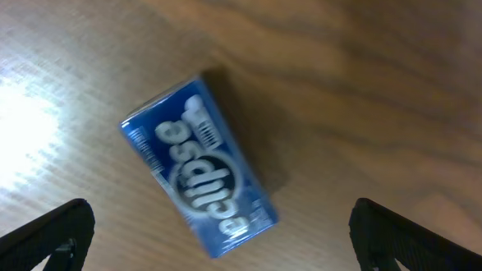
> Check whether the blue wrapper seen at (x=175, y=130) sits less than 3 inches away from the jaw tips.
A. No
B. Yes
B
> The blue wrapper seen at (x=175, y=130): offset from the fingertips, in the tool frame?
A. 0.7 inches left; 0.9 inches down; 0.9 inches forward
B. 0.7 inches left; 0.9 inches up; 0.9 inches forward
B
